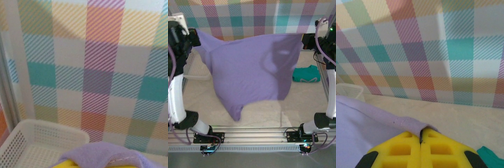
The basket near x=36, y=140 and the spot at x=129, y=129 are 35.6 cm apart.
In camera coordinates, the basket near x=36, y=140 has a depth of 72.6 cm.
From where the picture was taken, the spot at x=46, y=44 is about 53.4 cm away.
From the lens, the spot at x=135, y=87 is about 56.9 cm away.
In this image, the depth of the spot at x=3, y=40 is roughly 54.8 cm.
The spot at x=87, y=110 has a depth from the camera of 65.2 cm.
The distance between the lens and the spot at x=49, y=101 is 65.8 cm.
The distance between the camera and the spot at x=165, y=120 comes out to 62.4 cm.
